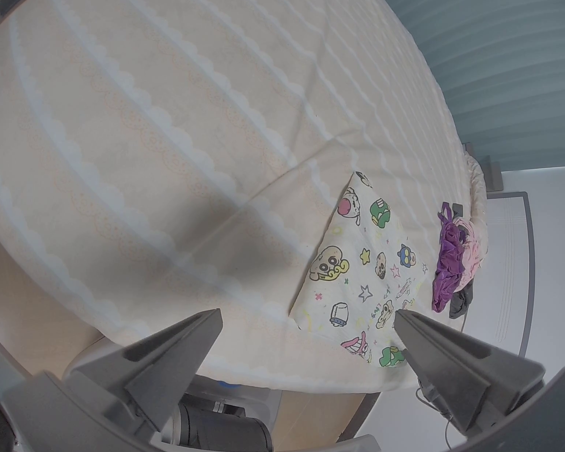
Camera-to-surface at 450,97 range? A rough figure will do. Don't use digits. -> eighty-five centimetres
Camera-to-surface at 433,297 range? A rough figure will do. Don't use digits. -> forty-six centimetres
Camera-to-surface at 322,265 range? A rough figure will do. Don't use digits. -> twenty centimetres
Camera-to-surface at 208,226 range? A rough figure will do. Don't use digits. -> seventeen centimetres
